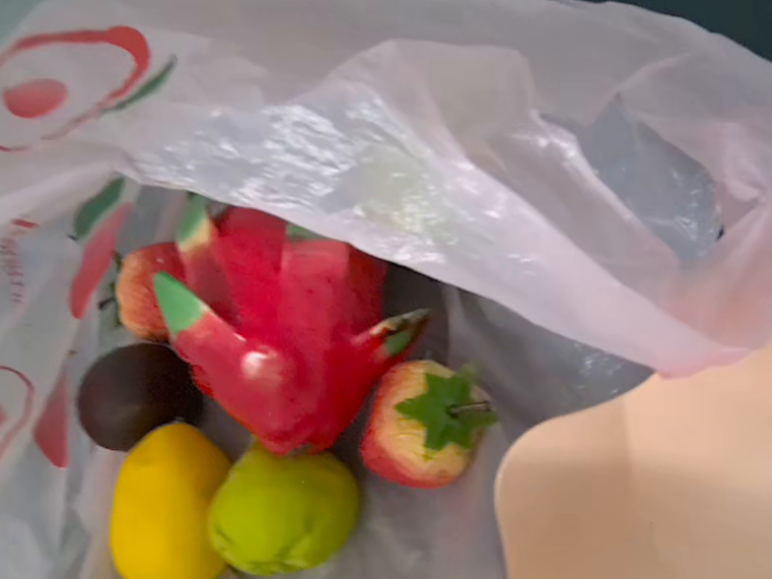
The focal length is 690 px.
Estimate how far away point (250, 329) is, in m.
0.285
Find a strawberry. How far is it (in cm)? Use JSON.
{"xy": [421, 424], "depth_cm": 28.0}
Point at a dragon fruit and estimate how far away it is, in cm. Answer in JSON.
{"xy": [289, 335], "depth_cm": 28.4}
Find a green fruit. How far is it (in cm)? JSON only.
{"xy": [284, 510], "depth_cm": 30.2}
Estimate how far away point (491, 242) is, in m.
0.176
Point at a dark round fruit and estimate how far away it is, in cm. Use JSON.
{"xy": [132, 393], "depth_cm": 36.5}
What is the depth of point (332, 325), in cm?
28.9
